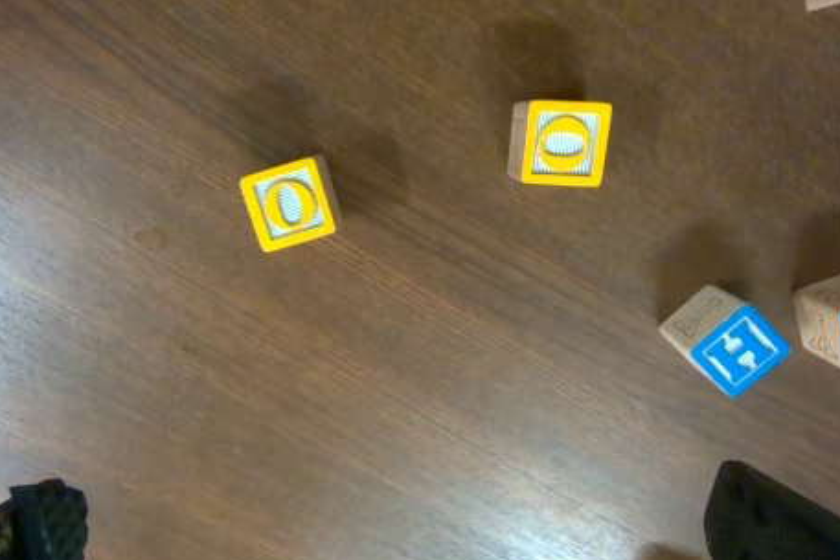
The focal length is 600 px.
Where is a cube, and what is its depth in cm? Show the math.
Position in the image: (717, 329)
Edges: (689, 299), (760, 376)
Size in the image = sqrt((760 - 689)^2 + (376 - 299)^2) = 105 px
Actual size: about 4.1 cm
Depth = focal length * actual size / size in the image = 600 * 4.1 / 105 = 23.4 cm
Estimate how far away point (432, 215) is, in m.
0.260
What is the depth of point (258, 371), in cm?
28.4
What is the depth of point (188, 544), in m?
0.313
